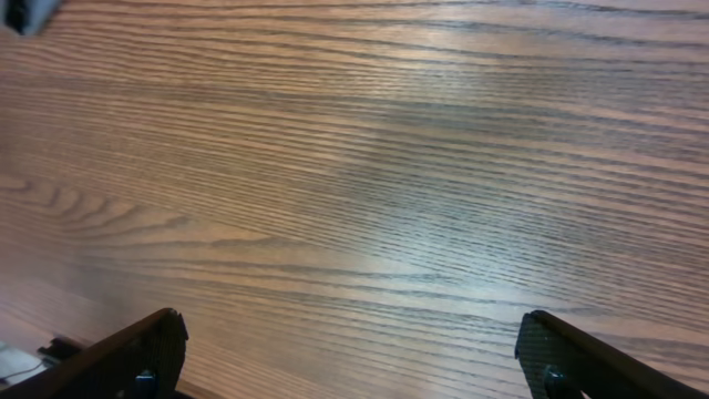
**Question:** what's the real distance the spot at pixel <450, 39> to the spot at pixel <550, 270>
Roughly is fine.
**Answer:** ~12 cm.

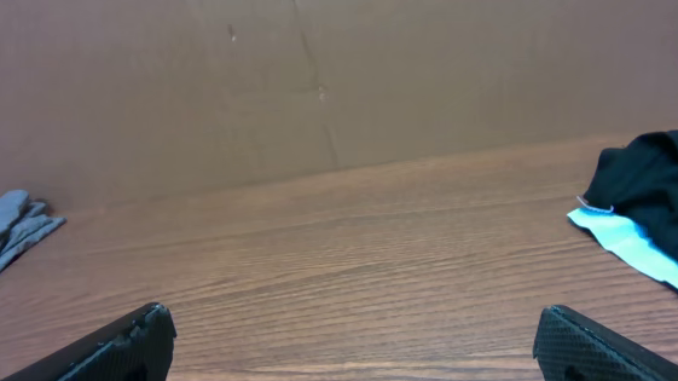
**Question:** what's the real distance the spot at pixel <307, 322> to the spot at pixel <467, 84>
Roughly is fine.
**Answer:** ~40 cm.

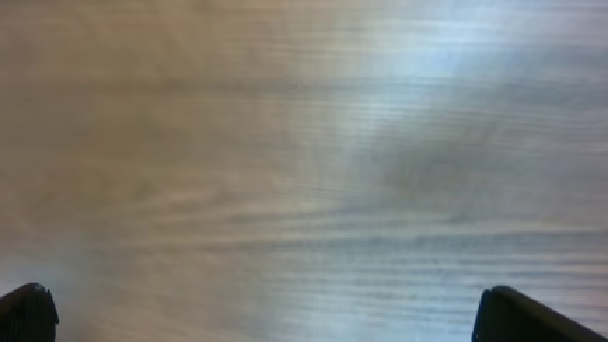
**Question:** what's the real distance the spot at pixel <268, 198> to the spot at pixel <149, 24>
Roughly is fine.
**Answer:** ~18 cm.

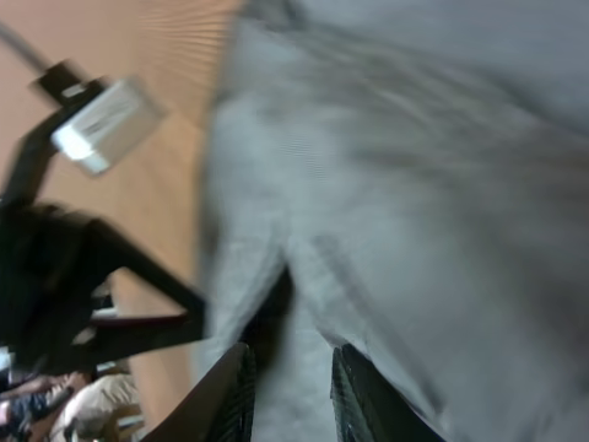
**Question:** what's the real distance the spot at pixel <42, 209> to the spot at pixel <522, 91>
Roughly is fine.
**Answer:** ~18 cm.

